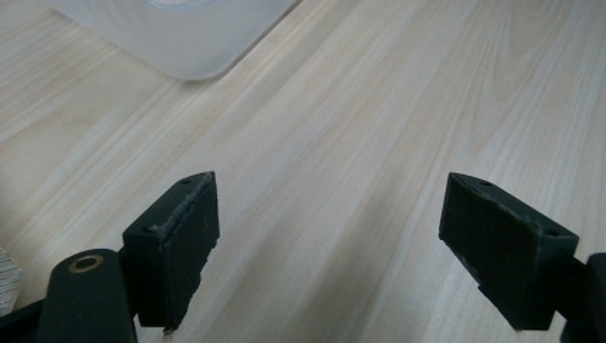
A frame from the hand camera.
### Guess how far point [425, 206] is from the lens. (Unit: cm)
Estimated at 14.5 cm.

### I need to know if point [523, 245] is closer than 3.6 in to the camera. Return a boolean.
true

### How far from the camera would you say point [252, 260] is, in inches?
5.1 in, roughly.

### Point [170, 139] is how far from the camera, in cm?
15.3 cm or so.

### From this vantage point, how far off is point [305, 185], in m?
Estimated at 0.146 m.

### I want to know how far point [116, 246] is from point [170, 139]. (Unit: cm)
Straight line: 5.4 cm.

